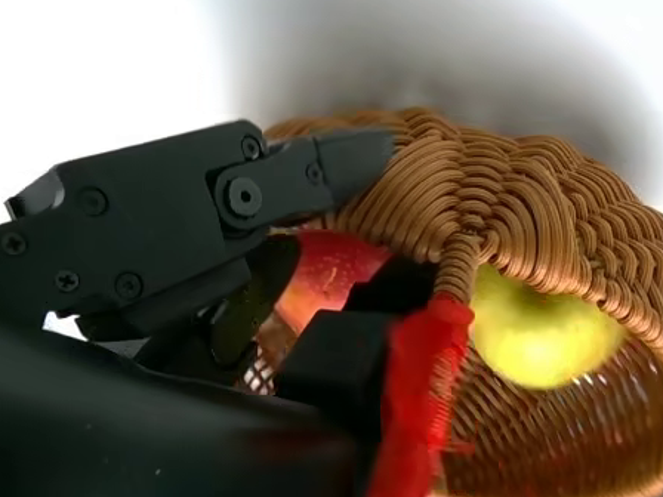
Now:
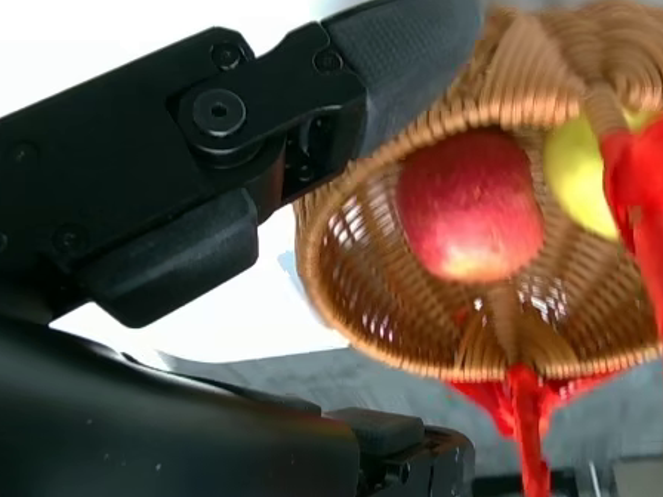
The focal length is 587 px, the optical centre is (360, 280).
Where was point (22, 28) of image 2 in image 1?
out of view
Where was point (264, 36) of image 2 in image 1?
[203, 113]
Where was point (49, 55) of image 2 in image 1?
out of view
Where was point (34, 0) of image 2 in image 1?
out of view
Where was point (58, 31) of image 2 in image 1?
out of view
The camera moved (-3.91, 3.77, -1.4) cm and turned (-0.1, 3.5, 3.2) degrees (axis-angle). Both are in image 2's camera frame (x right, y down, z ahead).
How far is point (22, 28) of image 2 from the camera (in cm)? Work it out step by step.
Same point in image 1: out of view, so can't triangulate
Depth by eye: about 23.3 cm
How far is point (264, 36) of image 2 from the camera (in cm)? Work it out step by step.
Same point in image 1: (203, 113)
Lens distortion: small
Corrected for the turn = (203, 113) rotated by (0.1, -3.5, -3.2) degrees = (154, 119)
Disparity in x = 154 - 264 = -110 px
Pixels from centre = 154 - 360 = -206 px
Depth = (focal length * move right - pixels from centre * move ahead) / disparity = (587 * (-3.91) - (-206) * (-1.4)) / (-110) = (-2295.17 - 288.4) / (-110) = -2583.57 / (-110) = 23.5 cm
